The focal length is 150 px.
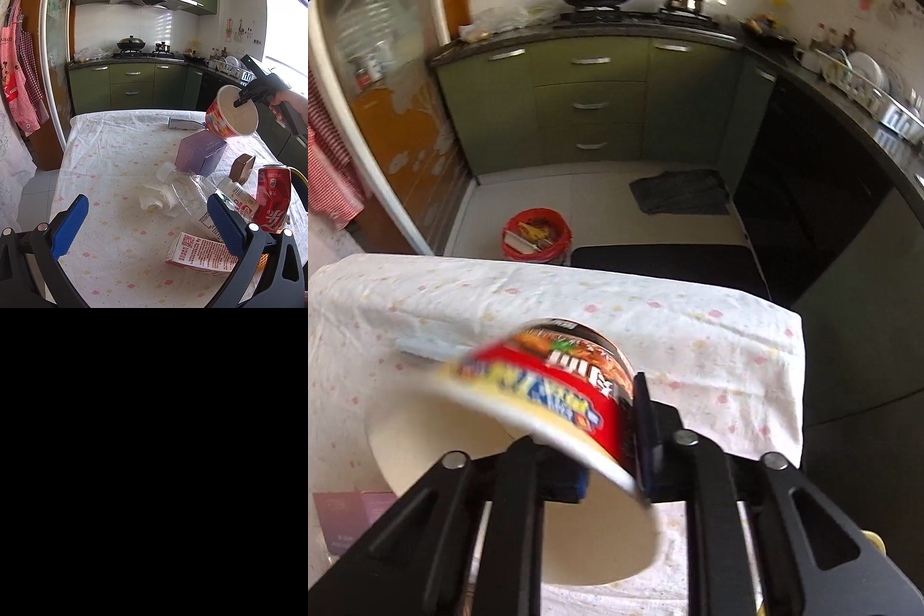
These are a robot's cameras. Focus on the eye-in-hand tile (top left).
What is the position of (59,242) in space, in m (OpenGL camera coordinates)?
(-0.051, -0.049, -0.057)

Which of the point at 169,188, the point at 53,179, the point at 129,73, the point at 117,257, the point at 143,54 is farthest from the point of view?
the point at 143,54

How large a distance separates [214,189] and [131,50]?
1705 mm

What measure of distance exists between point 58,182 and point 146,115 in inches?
11.14

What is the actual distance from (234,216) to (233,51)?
1935mm

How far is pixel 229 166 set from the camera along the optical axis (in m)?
0.308

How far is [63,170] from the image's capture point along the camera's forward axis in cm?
25.3

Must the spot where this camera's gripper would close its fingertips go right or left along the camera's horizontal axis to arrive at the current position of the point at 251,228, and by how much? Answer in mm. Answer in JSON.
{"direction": "right", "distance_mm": 65}

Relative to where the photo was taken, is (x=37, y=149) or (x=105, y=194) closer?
(x=105, y=194)

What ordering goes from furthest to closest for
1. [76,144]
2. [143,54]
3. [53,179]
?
[143,54] > [53,179] > [76,144]

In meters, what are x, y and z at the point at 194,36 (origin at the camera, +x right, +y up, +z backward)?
(0.619, 1.724, -1.558)

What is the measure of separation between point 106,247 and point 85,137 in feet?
0.870

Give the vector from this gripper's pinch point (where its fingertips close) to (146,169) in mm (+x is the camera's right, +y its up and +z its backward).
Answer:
(-8, 7, -152)

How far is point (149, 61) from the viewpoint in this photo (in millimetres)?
1246

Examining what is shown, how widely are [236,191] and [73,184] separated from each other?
0.929 ft

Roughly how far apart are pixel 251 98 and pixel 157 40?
6.022 ft

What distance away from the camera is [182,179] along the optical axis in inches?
8.07

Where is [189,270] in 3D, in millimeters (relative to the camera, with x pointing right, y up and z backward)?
(53, -160, -149)

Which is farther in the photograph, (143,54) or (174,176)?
(143,54)

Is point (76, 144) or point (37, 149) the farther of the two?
point (37, 149)

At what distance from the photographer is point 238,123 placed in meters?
0.320

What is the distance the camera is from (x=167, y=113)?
41.3 cm

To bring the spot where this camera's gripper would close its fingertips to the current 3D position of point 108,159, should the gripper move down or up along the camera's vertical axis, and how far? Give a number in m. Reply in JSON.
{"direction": "up", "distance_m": 0.025}

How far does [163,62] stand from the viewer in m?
1.290

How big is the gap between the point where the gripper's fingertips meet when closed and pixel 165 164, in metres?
0.090

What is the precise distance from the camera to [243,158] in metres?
0.245

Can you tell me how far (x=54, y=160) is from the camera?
3.247ft
